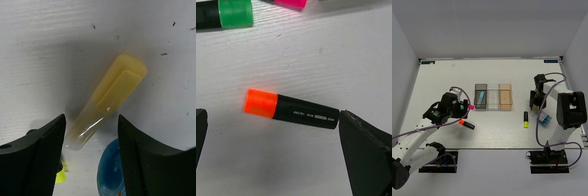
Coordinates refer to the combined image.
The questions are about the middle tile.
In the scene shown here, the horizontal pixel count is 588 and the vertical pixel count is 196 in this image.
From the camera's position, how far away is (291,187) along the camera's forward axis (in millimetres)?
288

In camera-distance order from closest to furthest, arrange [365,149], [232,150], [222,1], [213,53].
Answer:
1. [365,149]
2. [222,1]
3. [213,53]
4. [232,150]

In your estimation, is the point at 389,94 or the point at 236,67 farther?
the point at 389,94

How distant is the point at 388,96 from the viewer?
0.285m

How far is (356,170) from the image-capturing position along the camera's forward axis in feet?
0.383

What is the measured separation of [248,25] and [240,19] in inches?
0.64

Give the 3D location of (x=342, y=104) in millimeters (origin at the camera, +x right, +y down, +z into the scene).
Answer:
(56, 7, 278)

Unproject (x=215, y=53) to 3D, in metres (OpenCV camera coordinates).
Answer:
(-0.083, -0.047, 0.244)

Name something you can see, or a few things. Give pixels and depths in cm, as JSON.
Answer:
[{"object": "green highlighter", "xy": [199, 15], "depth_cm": 22.1}]

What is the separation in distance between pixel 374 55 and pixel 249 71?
14.1 cm

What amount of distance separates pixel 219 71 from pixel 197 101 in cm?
4.0

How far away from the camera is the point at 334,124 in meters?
0.269

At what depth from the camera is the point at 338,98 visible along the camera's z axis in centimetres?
27.6

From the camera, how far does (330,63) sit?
10.49 inches

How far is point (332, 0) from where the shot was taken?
25.3cm

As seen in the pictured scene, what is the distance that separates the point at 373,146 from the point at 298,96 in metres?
0.176

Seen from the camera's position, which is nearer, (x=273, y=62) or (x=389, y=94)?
(x=273, y=62)

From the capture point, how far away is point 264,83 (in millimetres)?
259
